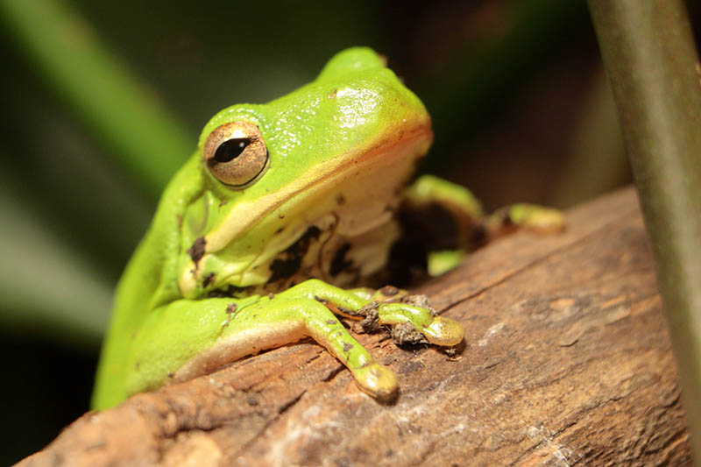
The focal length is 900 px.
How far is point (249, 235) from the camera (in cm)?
11.1
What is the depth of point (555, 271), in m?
0.117
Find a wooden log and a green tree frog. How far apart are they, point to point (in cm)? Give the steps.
Wooden log: pixel (446, 410), depth ≈ 9.3 cm
Green tree frog: pixel (286, 237), depth ≈ 11.3 cm
Gap across the image ≈ 2.5 cm
Depth gap = 11.3 - 9.3 = 2.0 cm
Distance = sqrt(gap across the image^2 + depth gap^2) = sqrt(2.5^2 + 2.0^2) = 3.2 cm
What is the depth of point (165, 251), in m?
0.118
